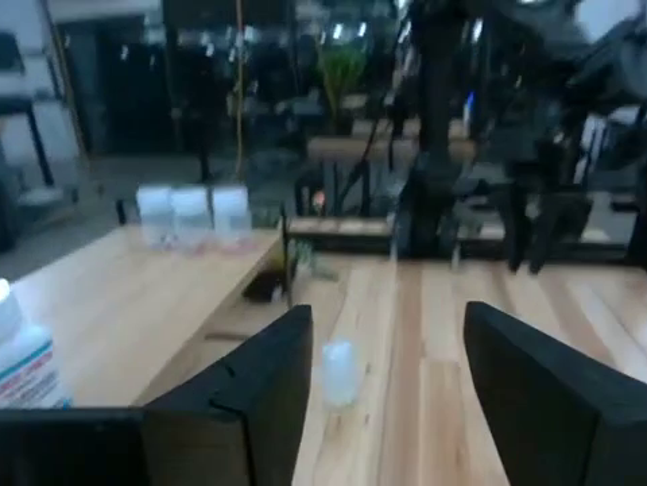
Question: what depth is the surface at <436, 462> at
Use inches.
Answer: ~14.6 inches

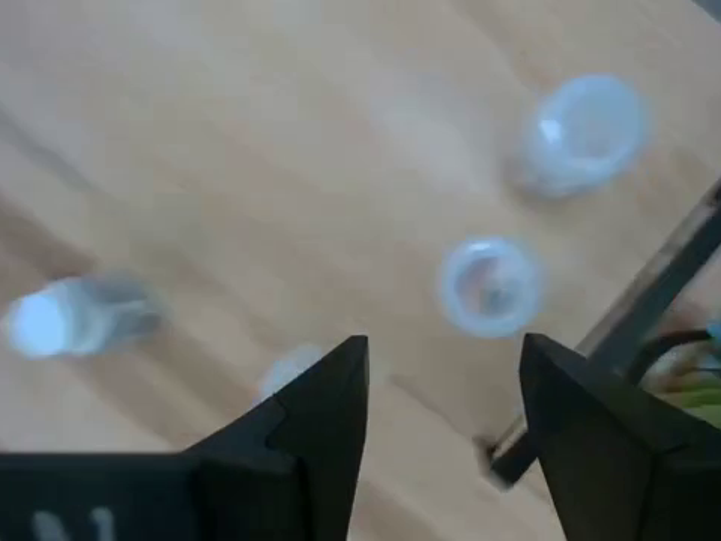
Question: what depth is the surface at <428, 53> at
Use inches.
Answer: ~8.0 inches

